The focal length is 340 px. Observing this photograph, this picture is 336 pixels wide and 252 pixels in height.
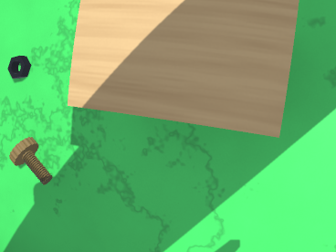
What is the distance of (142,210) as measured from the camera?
182 mm

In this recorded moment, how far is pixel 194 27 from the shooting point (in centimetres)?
9.8

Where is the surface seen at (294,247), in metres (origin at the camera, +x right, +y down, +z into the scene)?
(0.066, 0.064, 0.159)

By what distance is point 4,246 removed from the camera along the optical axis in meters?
0.220

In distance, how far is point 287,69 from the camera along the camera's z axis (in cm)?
9.2

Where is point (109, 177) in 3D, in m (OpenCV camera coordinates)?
(-0.033, 0.028, 0.186)

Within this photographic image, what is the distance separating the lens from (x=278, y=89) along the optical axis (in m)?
0.093

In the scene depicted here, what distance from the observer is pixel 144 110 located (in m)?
0.106

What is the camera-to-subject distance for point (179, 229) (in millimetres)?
177

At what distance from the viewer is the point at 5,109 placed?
0.670 feet

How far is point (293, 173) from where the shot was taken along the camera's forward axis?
0.513 feet
